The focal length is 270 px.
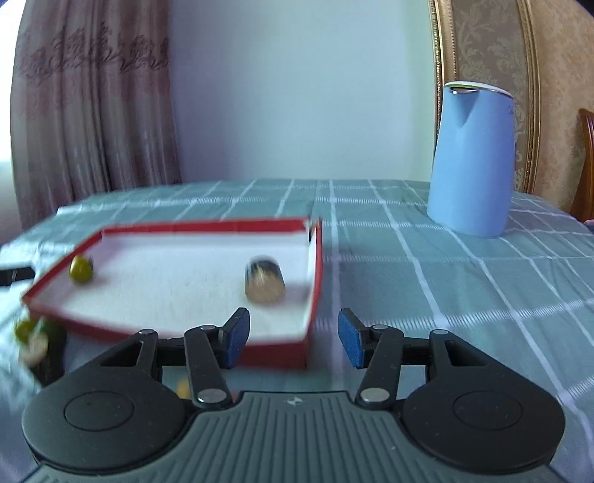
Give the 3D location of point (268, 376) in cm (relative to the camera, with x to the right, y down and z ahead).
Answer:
(-1.7, 8.9, 17.7)

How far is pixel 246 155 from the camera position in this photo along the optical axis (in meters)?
1.210

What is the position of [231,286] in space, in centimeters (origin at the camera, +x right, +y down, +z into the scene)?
(-6.2, 3.9, 27.3)

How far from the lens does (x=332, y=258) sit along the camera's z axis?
1.042 ft

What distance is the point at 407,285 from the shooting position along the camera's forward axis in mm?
261

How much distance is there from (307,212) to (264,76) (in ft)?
2.906

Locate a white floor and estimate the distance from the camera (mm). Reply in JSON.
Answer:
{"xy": [185, 278], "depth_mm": 287}

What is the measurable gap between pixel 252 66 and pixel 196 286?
1.103 meters

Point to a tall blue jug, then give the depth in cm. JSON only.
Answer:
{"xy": [472, 159], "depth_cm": 32.9}

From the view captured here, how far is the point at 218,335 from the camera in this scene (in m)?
0.094

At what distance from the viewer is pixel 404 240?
13.85 inches

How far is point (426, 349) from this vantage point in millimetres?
83

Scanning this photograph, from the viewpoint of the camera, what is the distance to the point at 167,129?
4.123 ft

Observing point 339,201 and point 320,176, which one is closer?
point 339,201

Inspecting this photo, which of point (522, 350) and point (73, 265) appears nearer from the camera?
point (522, 350)

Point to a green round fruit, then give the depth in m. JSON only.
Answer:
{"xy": [80, 269], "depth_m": 0.267}

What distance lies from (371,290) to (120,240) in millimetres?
348

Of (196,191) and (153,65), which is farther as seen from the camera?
(153,65)

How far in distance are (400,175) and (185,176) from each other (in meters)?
1.068

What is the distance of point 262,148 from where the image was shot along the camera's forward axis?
1170 millimetres
